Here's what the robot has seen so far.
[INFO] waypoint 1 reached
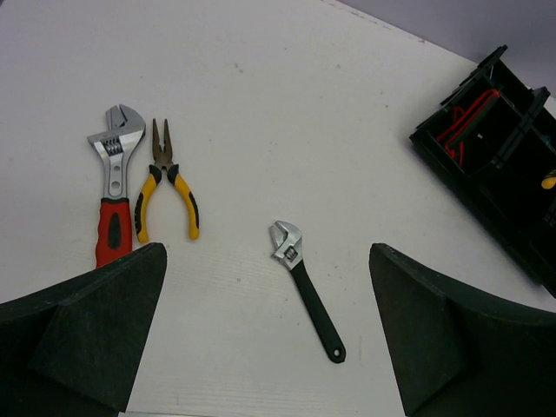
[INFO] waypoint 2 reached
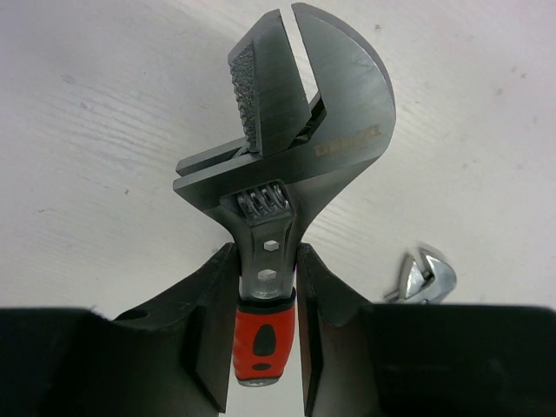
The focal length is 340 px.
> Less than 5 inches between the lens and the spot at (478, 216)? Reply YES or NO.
NO.
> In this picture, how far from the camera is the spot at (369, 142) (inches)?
3.9
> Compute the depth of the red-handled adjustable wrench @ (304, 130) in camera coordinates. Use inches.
3.8
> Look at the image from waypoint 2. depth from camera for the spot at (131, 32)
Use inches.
6.2
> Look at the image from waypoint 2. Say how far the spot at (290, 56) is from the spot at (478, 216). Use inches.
7.8
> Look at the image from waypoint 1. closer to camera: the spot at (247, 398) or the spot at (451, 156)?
spot at (247, 398)
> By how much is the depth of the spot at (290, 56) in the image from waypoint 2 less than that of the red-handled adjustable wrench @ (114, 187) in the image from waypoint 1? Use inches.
11.8
